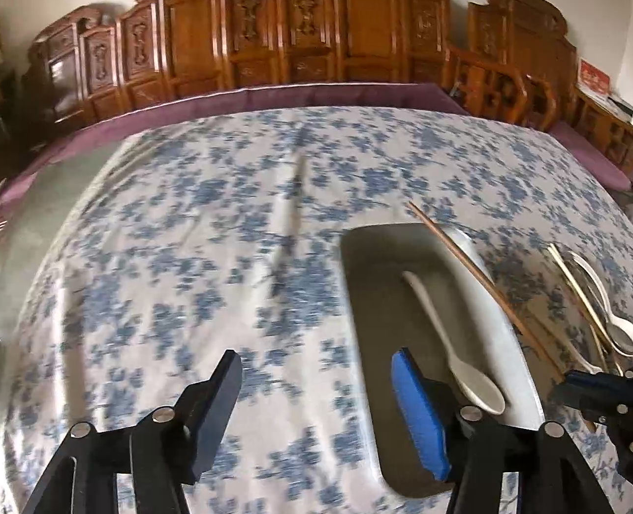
Checking: how far is the grey metal tray seen at (368, 288) from my camera right now, in inches? Answer in JSON.
Answer:
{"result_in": 10.7}
The blue-and-white tablecloth seen at (201, 264) is how far from the grey metal tray seen at (368, 288), in inches? Answer in JSON.
Answer:
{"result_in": 6.7}
Estimate, in the real 3D scene, the distance from the brown wooden chopstick seen at (476, 274) to the white spoon seen at (447, 338). Measure in inches. Answer in JSON.
Answer:
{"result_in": 2.3}
What's the depth of the spot at (353, 166) in this frame, in inches? Answer in JSON.
Answer:
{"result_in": 16.4}
Can you tell how much farther the camera is from the spot at (273, 234) than from the brown wooden chopstick seen at (476, 274), in inches? Answer in JSON.
Answer:
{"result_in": 4.0}
Depth-wise, the white spoon seen at (447, 338) or the spot at (183, 248): which comes first? Answer in JSON.
Answer:
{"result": "white spoon seen at (447, 338)"}
In the actual world, the spot at (273, 234) is how far from the spot at (205, 160), in inches? Answer in JSON.
Answer:
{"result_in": 8.6}
For my depth test, please say which of the blue-and-white tablecloth seen at (201, 264) and the spot at (205, 160) is the farther object. Answer in JSON.
Answer:
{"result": "spot at (205, 160)"}
